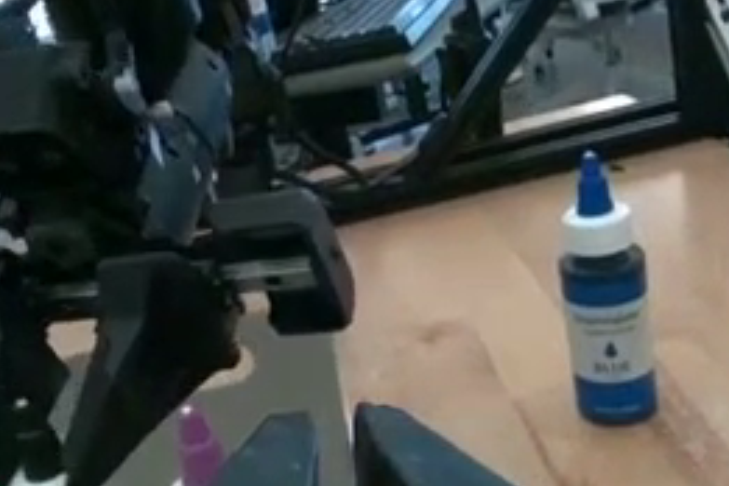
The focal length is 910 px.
Input: Is the purple-tipped bottle at pixel (199,448)'s pixel column index in the image higher than the blue-capped bottle at pixel (604,258)'s?
Output: no
Input: Does the left side of the frame lie nearer to the purple-tipped bottle at pixel (199,448) than the right side does?
Output: yes
Input: Trimming the image upward from its lower edge, which of the blue-capped bottle at pixel (604,258) or the purple-tipped bottle at pixel (199,448) is the last to be trimmed off?
Output: the blue-capped bottle
Input: If this photo were flipped top-to-bottom, on which side of centre would the blue-capped bottle at pixel (604,258) be: left or right?
Output: right
